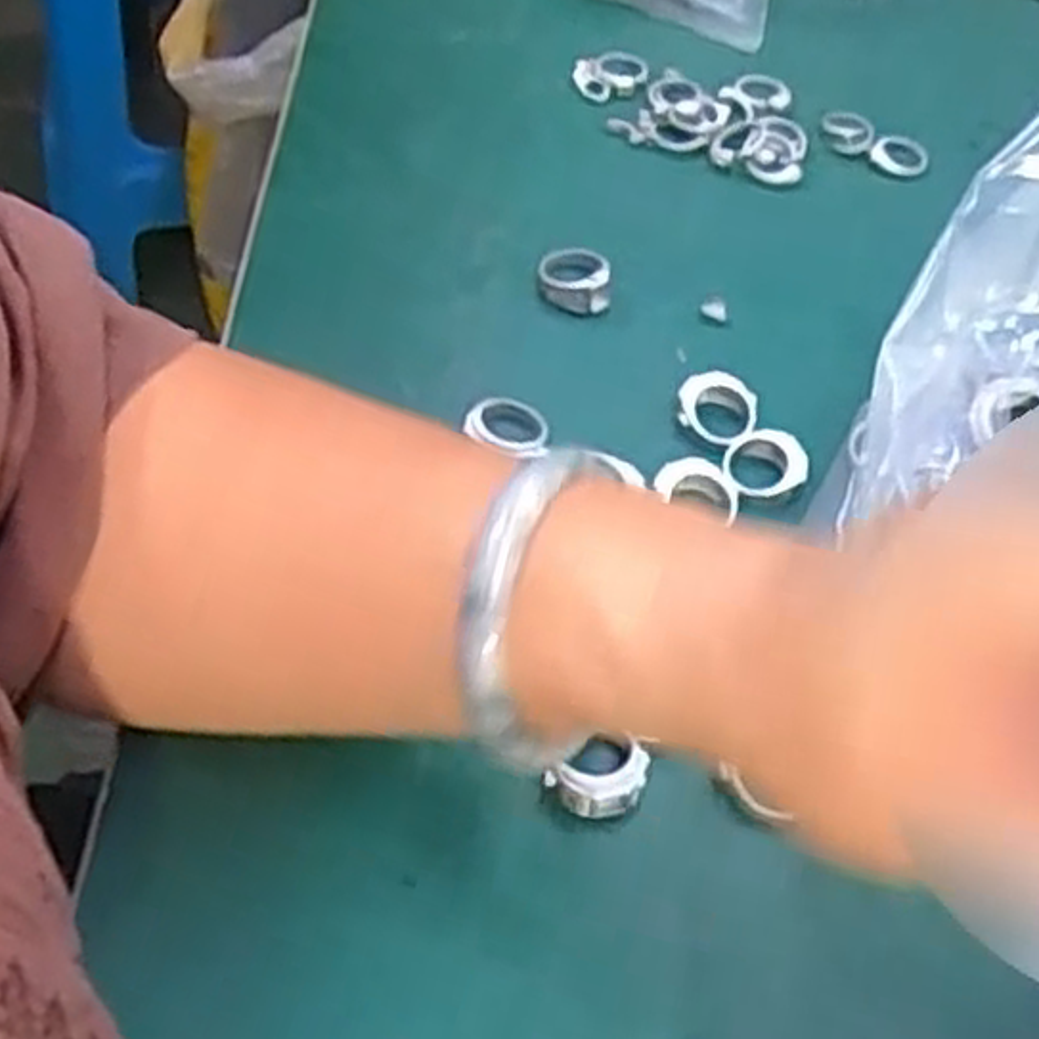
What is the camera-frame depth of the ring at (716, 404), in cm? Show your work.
Edges: (674, 410), (758, 410)
Physical size parallel to the image plane: about 2.7 cm
Apparent size = 758 - 674 = 84 px
Focal length: about 1360 px
Distance = focal length * physical size / apparent size = 1360 * 2.7 / 84 = 43.7 cm
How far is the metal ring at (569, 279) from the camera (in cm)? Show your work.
Edges: (535, 283), (611, 283)
Physical size parallel to the image plane: about 2.6 cm
Apparent size = 611 - 535 = 76 px
Distance = focal length * physical size / apparent size = 1360 * 2.6 / 76 = 46.5 cm
